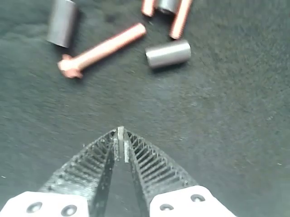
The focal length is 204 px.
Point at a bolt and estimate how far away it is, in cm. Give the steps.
Location: (102, 49)
Endpoints: (60, 71), (144, 35)
Apparent size = √((144 − 60)² + (71 − 35)²) = 91 px
Actual size ≈ 7.8 cm
Distance from the camera = focal length × actual size / apparent size = 204 × 7.8 / 91 = 17.5 cm
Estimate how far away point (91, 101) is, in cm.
18.6
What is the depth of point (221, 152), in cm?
19.7
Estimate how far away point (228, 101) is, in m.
0.19
